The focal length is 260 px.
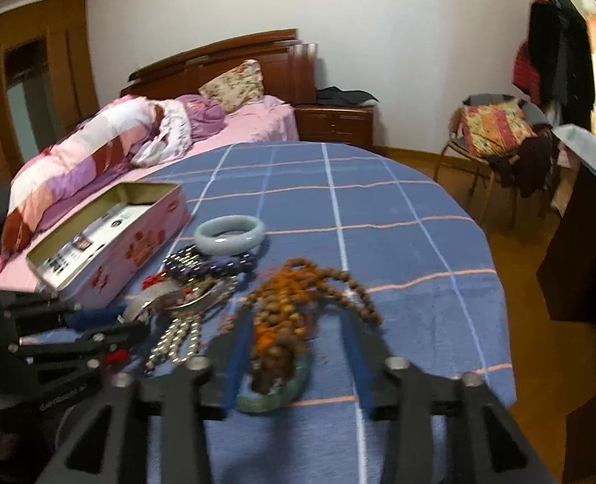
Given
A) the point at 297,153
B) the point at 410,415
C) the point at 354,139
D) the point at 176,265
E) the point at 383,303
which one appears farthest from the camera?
the point at 354,139

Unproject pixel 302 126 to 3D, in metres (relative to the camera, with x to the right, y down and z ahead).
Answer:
(0.030, -0.786, 1.645)

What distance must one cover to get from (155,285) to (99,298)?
0.07 metres

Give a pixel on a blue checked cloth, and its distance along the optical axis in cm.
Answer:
[386,222], 27.0 cm

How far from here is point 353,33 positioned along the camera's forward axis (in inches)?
56.46

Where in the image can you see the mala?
(293, 311)

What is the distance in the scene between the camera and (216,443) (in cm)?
11.0

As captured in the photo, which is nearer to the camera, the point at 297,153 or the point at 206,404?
the point at 206,404

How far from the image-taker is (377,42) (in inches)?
56.60

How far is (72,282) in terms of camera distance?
0.16 m

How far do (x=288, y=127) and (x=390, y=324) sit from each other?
1542 millimetres

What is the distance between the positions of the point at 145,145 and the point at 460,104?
6.986 feet

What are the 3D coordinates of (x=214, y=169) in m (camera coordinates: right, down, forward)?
(-0.140, -0.122, 0.412)

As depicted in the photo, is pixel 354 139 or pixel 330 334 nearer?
pixel 330 334

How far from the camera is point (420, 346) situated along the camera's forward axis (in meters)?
0.15

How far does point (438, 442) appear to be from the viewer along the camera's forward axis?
96 millimetres

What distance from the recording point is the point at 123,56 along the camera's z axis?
1.75 m

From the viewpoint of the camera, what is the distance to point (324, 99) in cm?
161.8

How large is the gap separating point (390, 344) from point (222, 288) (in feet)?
0.44
